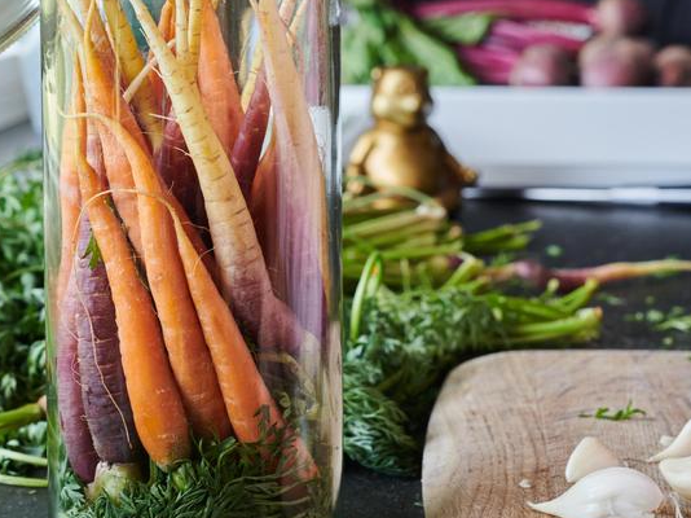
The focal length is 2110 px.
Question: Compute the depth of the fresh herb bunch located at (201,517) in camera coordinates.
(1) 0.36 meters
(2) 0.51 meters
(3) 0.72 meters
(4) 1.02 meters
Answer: (3) 0.72 meters

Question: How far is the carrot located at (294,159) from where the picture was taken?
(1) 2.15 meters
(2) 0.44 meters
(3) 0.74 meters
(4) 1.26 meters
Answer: (3) 0.74 meters

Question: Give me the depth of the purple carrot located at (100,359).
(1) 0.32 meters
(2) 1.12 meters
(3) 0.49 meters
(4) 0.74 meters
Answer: (4) 0.74 meters

